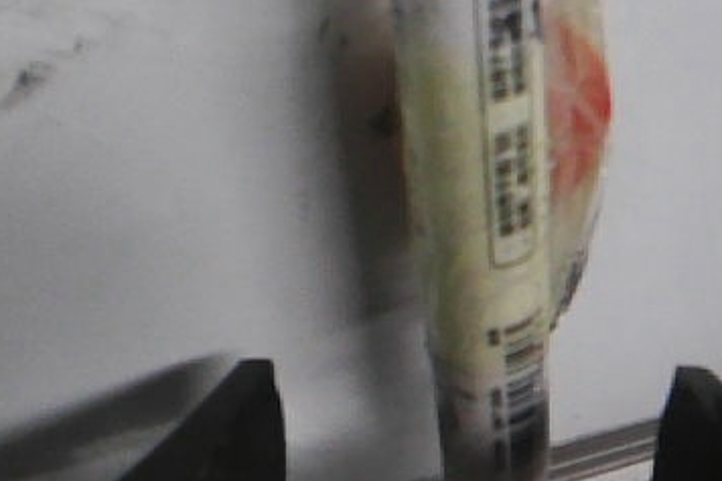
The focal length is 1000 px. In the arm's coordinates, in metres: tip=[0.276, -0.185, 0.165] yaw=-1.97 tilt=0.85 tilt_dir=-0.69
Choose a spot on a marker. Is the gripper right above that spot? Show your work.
Marker: at (501, 270)
Spot straight below the gripper: (476, 434)
Gap right in the image ≈ -0.004 m
Gap up in the image ≈ 0.015 m
Image right, in the arm's axes = (cos(yaw), sin(yaw)) = (cos(-1.97), sin(-1.97)) = (-0.389, -0.921)
Image up, in the arm's axes = (-sin(yaw), cos(yaw)) = (0.921, -0.389)
Move = gap right × image right + gap up × image up = -0.004 × (-0.389, -0.921) + 0.015 × (0.921, -0.389) = (0.015, -0.002) m
Goal = tip + move = (0.276, -0.185) + (0.015, -0.002) = (0.291, -0.187) m
Length of the move = √(0.015² + (-0.002)²) = 0.015 m
Lined up (within 0.02 m)? 0.015 < 0.02, so yes
